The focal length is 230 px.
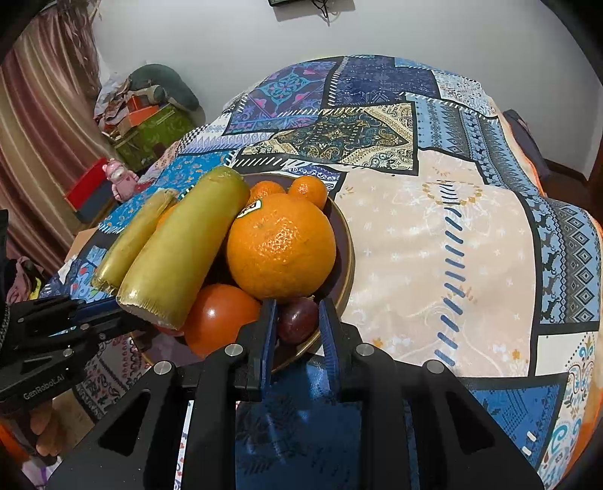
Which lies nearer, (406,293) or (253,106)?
(406,293)

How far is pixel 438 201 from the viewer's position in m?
0.15

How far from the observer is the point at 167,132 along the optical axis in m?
1.24

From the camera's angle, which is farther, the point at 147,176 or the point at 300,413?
the point at 147,176

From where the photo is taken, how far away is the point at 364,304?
0.446ft

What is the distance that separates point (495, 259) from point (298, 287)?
12.8 centimetres

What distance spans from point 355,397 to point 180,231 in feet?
0.35

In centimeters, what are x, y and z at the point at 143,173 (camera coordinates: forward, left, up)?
(135.6, 108.6, 55.0)

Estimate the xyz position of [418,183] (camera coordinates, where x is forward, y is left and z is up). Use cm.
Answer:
(17.4, -10.5, 5.7)

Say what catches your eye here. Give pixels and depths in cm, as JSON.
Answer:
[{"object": "plum", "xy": [298, 321], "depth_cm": 12.0}]

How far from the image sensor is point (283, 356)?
0.392ft

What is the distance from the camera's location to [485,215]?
0.12 metres

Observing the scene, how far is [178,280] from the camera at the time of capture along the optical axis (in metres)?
0.10

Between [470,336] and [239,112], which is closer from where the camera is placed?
[470,336]

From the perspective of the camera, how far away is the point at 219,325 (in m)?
0.11

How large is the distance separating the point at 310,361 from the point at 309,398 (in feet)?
0.08

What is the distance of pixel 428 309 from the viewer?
4.66 inches

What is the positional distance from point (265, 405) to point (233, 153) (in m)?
0.32
